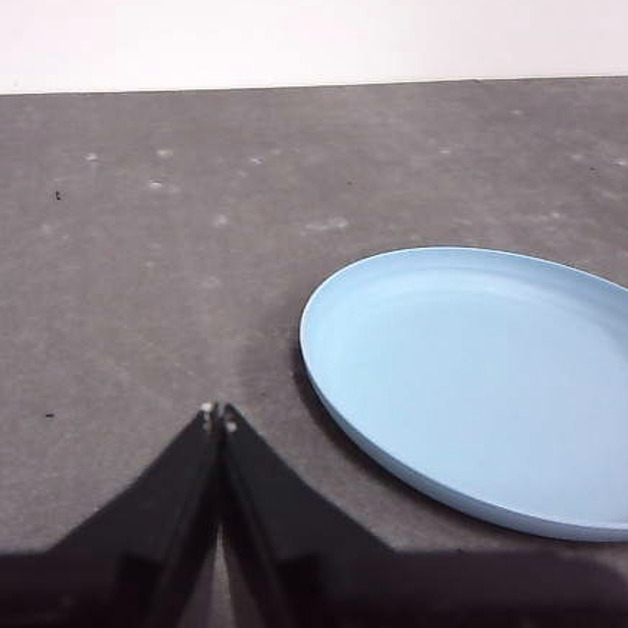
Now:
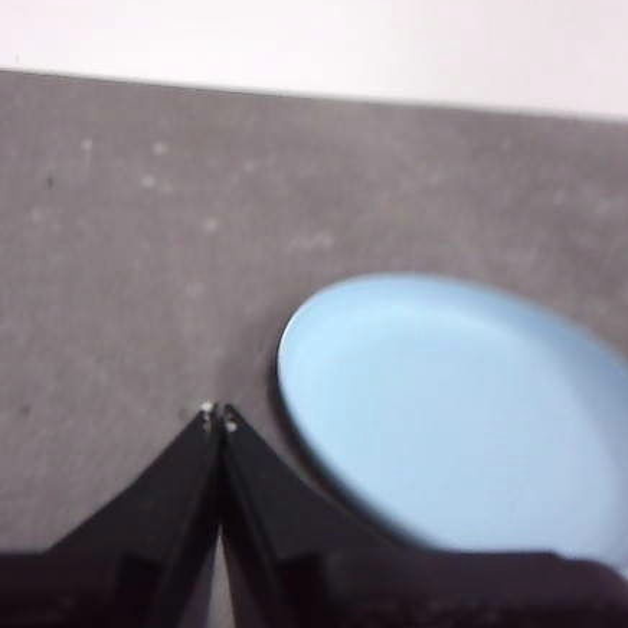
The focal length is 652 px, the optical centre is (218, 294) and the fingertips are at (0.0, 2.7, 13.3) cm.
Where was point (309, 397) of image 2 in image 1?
[335, 375]
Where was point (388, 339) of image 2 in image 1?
[412, 311]
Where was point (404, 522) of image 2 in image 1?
[446, 492]
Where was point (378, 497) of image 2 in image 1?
[414, 469]
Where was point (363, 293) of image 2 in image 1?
[382, 269]
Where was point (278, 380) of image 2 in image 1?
[303, 362]
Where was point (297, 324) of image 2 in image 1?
[316, 306]
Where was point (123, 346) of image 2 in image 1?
[142, 344]
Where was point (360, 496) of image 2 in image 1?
[397, 468]
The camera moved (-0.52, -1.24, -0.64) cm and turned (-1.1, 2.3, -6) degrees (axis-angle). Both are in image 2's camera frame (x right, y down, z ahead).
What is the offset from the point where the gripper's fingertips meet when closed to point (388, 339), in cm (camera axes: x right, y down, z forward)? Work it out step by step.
Match in image 1: (412, 311)
Lens distortion: small
Without the rotation = (412, 311) rotated by (1.1, -2.3, 6) degrees = (382, 317)
Disparity in y = 317 - 339 = -22 px
Pixels from centre = 317 - 294 = 23 px
Depth = (focal length · move down - pixels from centre · move ahead) / disparity = (652 · (-1.24) - 23 · (-0.64)) / (-22) = (-808.48 - (-14.72)) / (-22) = -793.76 / (-22) = 36.1 cm
Right of the camera = (x - centre x) · depth / focal length = (388 - 218) · 36.1 / 652 = 9.4 cm
Down from the camera = (y - centre y) · depth / focal length = (339 - 294) · 36.1 / 652 = 2.5 cm
Offset = (right, down, depth) - fingertips = (9.4, 2.5, 36.1) - (0.0, 2.7, 13.3) = (9.4, -0.2, 22.8) cm
If I closed now, would that point be between the fingertips? no
